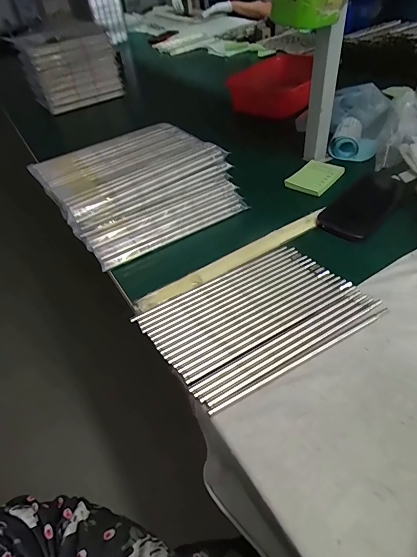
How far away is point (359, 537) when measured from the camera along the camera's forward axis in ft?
0.905

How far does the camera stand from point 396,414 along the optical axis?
1.131ft

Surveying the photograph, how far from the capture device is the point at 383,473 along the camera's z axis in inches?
12.08

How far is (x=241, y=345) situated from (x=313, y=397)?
0.304 feet

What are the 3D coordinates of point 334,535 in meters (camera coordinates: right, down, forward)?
(0.096, 0.195, 0.278)

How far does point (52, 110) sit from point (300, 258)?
1021mm

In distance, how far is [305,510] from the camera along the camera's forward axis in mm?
291

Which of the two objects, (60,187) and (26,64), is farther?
(26,64)

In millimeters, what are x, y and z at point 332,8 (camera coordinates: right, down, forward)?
(170, -370, 500)

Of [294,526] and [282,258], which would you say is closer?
[294,526]

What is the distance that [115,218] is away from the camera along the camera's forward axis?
510mm

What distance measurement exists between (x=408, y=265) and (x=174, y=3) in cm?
236.8

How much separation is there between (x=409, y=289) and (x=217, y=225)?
0.293m

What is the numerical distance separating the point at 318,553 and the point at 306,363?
0.164 metres

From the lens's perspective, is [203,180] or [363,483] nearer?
[363,483]

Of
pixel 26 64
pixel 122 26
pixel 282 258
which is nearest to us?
pixel 282 258

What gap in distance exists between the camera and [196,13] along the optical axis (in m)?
2.179

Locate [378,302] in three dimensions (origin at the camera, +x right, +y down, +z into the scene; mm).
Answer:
(203, 29, 435)

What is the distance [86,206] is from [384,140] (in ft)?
1.753

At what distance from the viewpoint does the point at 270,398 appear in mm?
365

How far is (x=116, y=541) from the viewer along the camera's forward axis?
0.246 meters

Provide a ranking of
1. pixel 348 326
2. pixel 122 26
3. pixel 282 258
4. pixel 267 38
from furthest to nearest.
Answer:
pixel 122 26, pixel 267 38, pixel 282 258, pixel 348 326

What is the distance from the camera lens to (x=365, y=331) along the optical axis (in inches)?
16.08
